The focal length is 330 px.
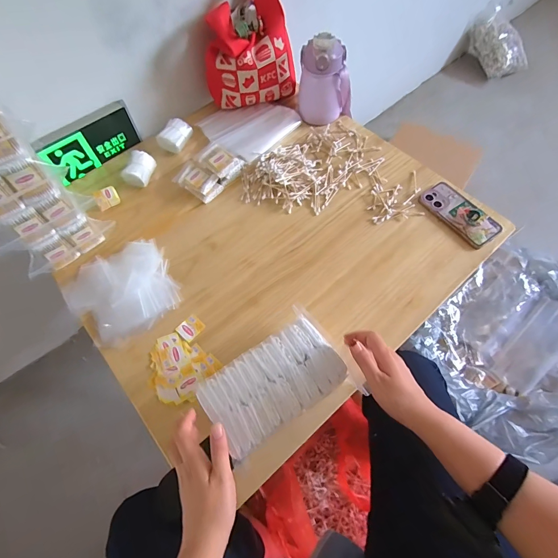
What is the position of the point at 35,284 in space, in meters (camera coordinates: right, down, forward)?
(-0.919, 0.023, 1.257)

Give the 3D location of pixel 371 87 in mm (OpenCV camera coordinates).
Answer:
(471, -969, 1688)

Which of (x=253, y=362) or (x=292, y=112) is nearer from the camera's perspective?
(x=253, y=362)

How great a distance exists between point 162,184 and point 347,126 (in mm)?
471

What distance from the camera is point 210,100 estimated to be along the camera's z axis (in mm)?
892

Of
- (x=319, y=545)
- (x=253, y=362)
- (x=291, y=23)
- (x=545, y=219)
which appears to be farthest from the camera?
(x=291, y=23)

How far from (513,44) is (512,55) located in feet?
0.20

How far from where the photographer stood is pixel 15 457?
3.183 feet

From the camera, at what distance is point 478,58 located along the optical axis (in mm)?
1747

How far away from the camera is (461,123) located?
1789 millimetres

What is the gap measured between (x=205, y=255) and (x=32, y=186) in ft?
1.00

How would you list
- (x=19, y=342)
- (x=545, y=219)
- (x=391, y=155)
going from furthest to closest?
1. (x=545, y=219)
2. (x=19, y=342)
3. (x=391, y=155)

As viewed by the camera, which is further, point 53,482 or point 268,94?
point 53,482

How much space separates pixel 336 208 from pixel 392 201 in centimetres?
12.2

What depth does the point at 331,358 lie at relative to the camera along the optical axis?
0.50 metres

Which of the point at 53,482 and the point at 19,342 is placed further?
the point at 19,342

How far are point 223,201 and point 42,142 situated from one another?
0.38 metres

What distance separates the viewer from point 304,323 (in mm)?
527

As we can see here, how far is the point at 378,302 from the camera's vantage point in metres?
0.62

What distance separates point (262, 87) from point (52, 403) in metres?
1.11

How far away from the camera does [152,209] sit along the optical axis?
0.73m

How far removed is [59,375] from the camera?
3.495ft

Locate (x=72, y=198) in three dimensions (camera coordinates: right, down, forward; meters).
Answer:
(-0.389, -0.151, 0.627)
